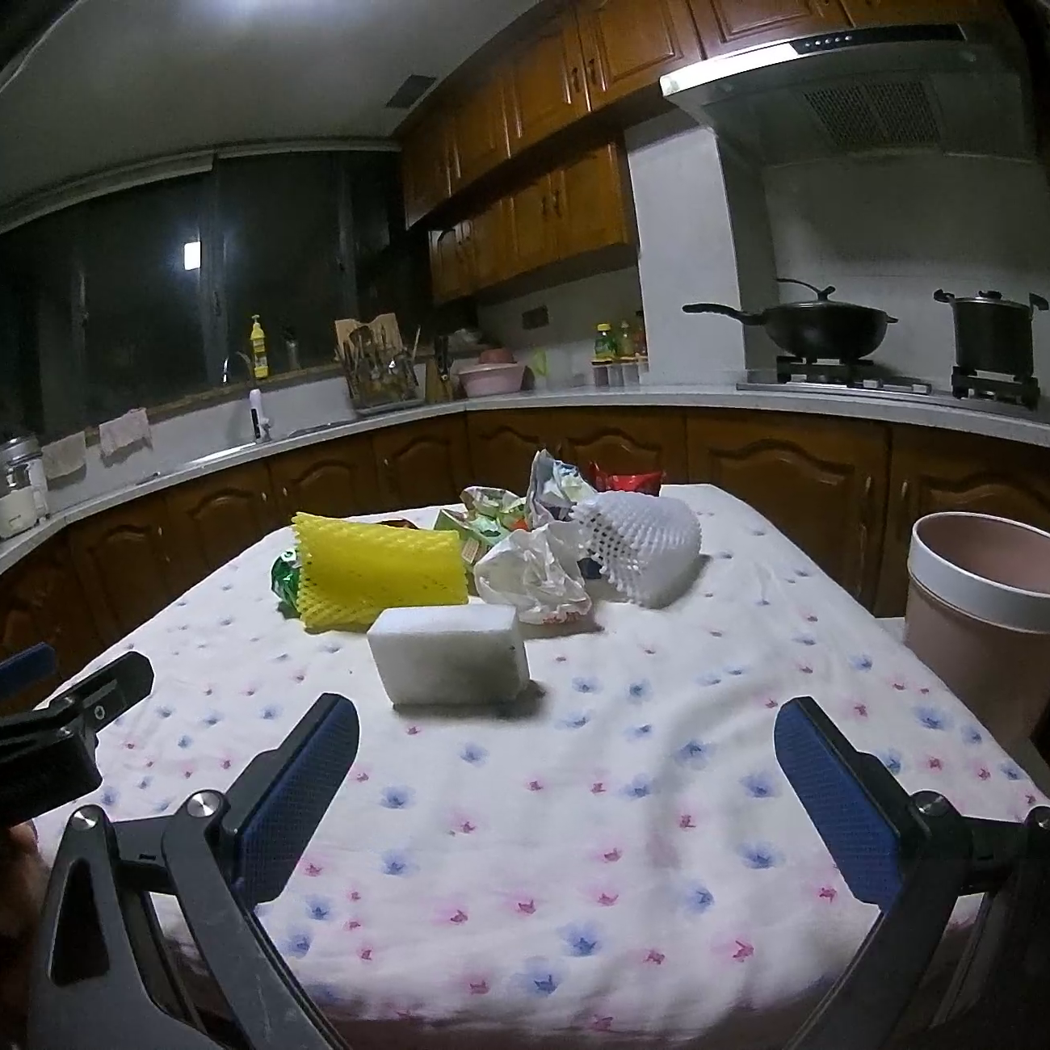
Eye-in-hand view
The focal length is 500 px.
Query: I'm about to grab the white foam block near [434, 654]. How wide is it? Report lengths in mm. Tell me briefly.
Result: Side to side, the width of the white foam block near [434, 654] is about 55 mm.
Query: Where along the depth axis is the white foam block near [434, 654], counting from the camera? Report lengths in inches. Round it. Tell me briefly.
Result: From the lens, the white foam block near [434, 654] is about 10 in away.
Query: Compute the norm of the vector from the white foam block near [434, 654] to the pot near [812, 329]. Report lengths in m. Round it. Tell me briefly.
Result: The distance from the white foam block near [434, 654] to the pot near [812, 329] is 1.10 m.
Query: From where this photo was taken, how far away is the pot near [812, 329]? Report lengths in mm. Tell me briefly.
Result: Looking through the camera, the pot near [812, 329] is about 952 mm away.
